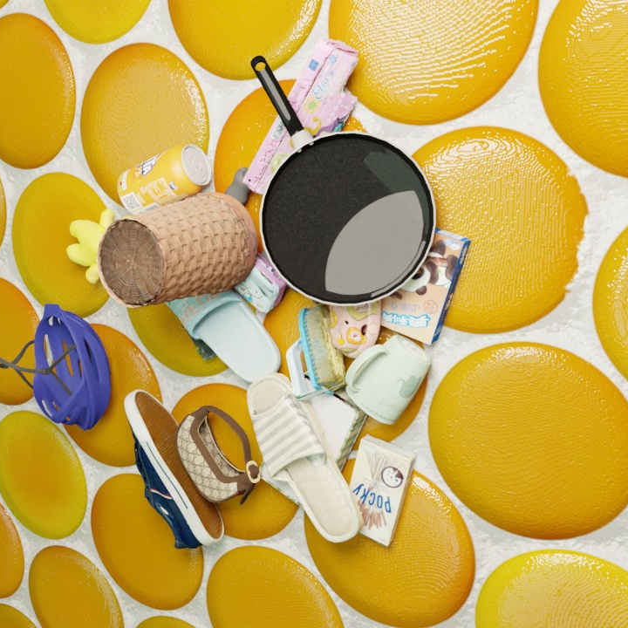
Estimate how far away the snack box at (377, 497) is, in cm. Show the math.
Opposite edges: (389, 443), (363, 535)
True size across the view: about 14.2 cm
Size in pixels = sqrt((389 - 363)^2 + (535 - 443)^2) = 96 px
Focal length: about 800 px
Depth = focal length * true size / size in pixels = 800 * 14.2 / 96 = 118.3 cm
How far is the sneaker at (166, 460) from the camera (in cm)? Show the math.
Opposite edges: (129, 392), (202, 545)
True size across the view: about 29.3 cm
Size in pixels = sqrt((202 - 129)^2 + (545 - 392)^2) = 170 px
Depth = focal length * true size / size in pixels = 800 * 29.3 / 170 = 137.9 cm
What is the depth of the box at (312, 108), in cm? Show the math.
Opposite edges: (348, 45), (260, 194)
True size across the view: about 24.0 cm
Size in pixels = sqrt((348 - 260)^2 + (194 - 45)^2) = 173 px
Depth = focal length * true size / size in pixels = 800 * 24.0 / 173 = 111.0 cm
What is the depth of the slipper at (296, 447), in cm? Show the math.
Opposite edges: (259, 378), (336, 543)
True size across the view: about 27.0 cm
Size in pixels = sqrt((336 - 259)^2 + (543 - 378)^2) = 182 px
Depth = focal length * true size / size in pixels = 800 * 27.0 / 182 = 118.7 cm
